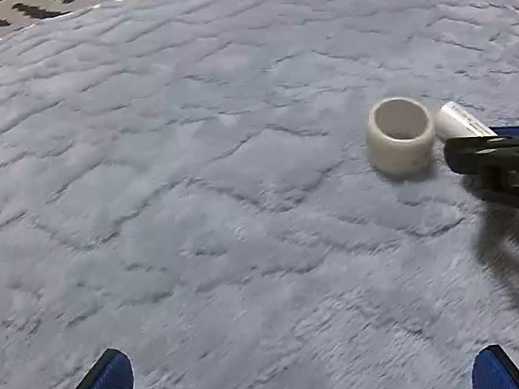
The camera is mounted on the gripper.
(1) If the camera swivels sideways, in which direction, left or right, does the white tape roll get centred before it is lost?
Solution: right
(2) For someone behind the camera facing the same way, is the white tape roll on their left-hand side?
Solution: no
(3) Swinging the camera right or left: which one points it more away from the white tube-shaped container at (461,121)?
Solution: left
